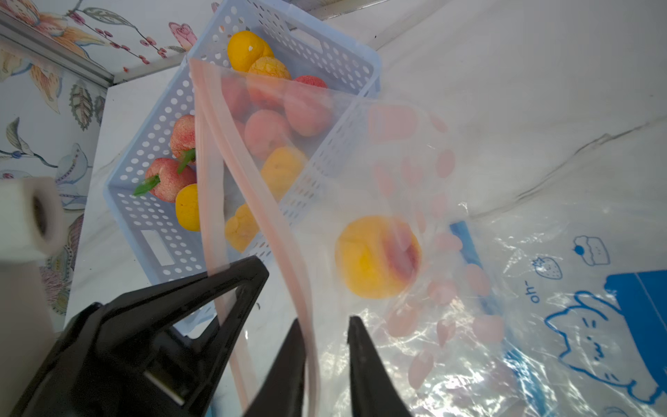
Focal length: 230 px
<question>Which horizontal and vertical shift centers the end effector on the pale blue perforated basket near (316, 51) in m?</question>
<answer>left: 0.01, up: 0.11</answer>
